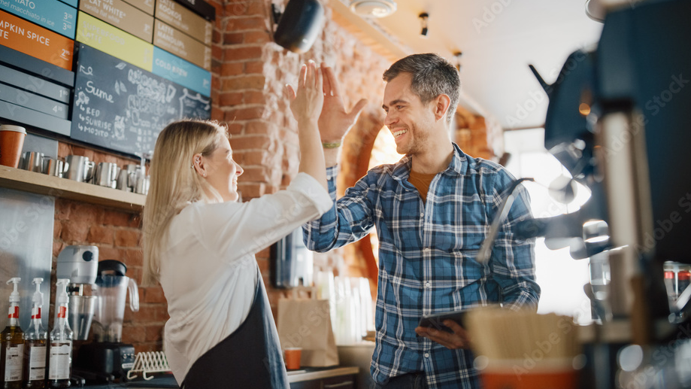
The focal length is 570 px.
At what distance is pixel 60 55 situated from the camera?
7.41 ft

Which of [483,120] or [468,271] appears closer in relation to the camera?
[468,271]

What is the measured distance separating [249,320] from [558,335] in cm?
84

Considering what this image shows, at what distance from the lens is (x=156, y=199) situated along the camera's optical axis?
1416 mm

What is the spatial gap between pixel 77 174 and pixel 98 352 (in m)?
0.65

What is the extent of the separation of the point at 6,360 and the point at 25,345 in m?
0.08

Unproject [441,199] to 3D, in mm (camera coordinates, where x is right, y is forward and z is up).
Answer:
(268, 1598, -15)

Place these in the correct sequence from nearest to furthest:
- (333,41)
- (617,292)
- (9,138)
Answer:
(617,292)
(9,138)
(333,41)

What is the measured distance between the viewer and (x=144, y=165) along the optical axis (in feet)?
8.11

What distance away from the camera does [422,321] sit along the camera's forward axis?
1075 mm

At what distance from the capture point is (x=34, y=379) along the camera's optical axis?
1.88 metres

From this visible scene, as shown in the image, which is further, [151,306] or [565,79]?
[151,306]

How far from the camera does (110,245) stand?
2409 mm

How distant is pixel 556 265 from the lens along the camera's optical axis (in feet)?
22.7

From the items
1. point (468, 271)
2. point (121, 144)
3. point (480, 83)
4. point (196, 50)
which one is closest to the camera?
point (468, 271)

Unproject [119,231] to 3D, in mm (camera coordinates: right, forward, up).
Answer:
(-969, 2454, -158)

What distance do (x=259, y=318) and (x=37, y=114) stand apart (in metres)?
1.36

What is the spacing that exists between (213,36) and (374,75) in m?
1.88

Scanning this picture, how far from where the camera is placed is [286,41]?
2.92 metres

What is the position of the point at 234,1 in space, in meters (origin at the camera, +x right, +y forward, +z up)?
(-0.61, 3.11, 1.05)

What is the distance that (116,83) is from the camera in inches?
98.1

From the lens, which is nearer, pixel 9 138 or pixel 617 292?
pixel 617 292

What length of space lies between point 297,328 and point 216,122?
1.35 metres
